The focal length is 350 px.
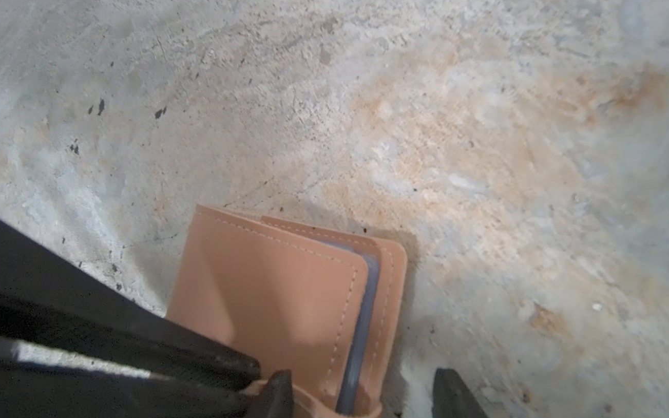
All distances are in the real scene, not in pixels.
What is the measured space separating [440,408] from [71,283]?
8.3 cm

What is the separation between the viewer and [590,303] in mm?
85

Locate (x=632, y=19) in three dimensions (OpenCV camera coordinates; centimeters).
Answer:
(8.4, -5.0, 8.9)

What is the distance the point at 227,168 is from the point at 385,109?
2.78 inches

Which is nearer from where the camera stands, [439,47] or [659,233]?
[659,233]

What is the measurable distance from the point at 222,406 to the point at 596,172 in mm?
111

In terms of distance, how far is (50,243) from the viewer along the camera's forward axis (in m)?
0.195

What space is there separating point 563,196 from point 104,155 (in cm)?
20.5

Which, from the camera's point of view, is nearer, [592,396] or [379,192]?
[592,396]

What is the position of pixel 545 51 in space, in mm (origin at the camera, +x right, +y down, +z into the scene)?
(64, -45, 98)

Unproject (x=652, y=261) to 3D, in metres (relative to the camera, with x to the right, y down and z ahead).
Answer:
(0.079, 0.012, 0.080)

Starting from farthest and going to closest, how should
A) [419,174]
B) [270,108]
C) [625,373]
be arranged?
[270,108] > [419,174] > [625,373]

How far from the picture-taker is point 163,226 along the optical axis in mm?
159

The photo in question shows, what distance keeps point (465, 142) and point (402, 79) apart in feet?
0.103

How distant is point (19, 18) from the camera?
256 millimetres

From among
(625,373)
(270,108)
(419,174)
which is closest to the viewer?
(625,373)

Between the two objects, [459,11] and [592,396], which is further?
[459,11]

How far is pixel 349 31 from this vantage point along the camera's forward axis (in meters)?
0.131

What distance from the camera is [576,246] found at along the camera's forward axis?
88 mm

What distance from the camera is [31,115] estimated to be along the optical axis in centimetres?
22.6

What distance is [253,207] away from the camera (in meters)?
0.138

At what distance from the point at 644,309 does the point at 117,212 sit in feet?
0.668

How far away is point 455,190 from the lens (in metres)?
0.104
